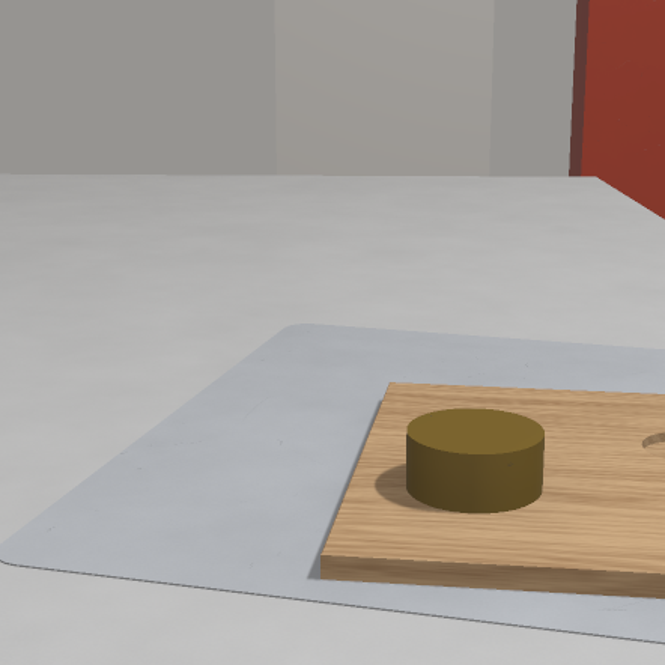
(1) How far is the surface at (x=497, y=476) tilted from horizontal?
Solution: 90 deg
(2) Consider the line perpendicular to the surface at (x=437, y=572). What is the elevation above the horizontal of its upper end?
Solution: 0 deg
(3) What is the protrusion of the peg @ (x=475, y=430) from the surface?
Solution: 20 mm
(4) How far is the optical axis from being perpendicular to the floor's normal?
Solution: 15 deg
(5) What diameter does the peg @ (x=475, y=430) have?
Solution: 46 mm
